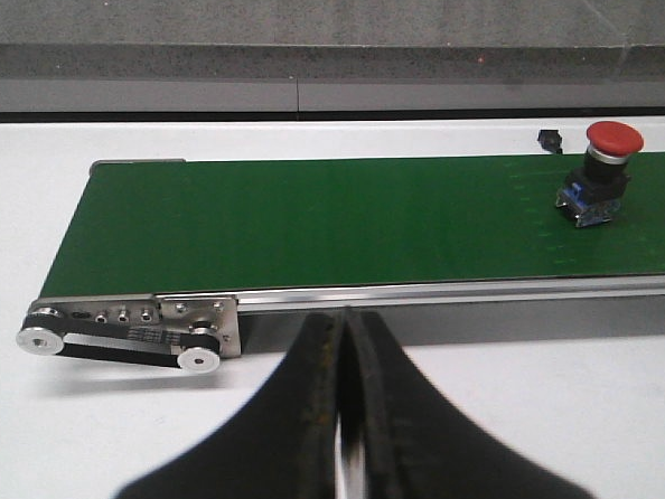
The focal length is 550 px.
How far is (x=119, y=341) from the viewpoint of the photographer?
363 mm

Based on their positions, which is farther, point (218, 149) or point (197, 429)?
point (218, 149)

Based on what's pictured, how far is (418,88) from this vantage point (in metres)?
0.638

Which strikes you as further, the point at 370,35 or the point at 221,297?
the point at 370,35

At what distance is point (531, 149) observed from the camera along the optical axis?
2.044 ft

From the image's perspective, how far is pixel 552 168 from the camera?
47.4cm

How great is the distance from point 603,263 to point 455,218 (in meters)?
0.109

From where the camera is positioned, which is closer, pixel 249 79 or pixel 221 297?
pixel 221 297

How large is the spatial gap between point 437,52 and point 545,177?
21.8 cm

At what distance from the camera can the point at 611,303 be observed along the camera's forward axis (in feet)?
1.492

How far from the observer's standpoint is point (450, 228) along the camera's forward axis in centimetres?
41.7

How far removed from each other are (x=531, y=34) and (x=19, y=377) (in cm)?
59.8

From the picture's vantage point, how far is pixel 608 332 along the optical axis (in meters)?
0.432

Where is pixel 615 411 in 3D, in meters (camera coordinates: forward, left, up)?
(0.387, -0.196, -0.112)

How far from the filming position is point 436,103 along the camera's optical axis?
65.4cm

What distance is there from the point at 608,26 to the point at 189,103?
0.499m

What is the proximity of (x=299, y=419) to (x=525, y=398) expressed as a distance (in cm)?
35.7

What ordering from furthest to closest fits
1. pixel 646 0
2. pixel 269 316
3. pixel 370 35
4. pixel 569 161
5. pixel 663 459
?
pixel 646 0, pixel 370 35, pixel 569 161, pixel 269 316, pixel 663 459

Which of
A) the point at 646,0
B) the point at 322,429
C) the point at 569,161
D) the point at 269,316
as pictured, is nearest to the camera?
the point at 322,429

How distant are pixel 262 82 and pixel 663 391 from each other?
19.15 inches

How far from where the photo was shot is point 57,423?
0.376 meters

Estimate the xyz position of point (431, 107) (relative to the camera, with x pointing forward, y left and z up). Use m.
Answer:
(0.659, -0.120, 0.172)

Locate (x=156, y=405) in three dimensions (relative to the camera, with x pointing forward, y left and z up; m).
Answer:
(0.386, 0.120, -0.106)
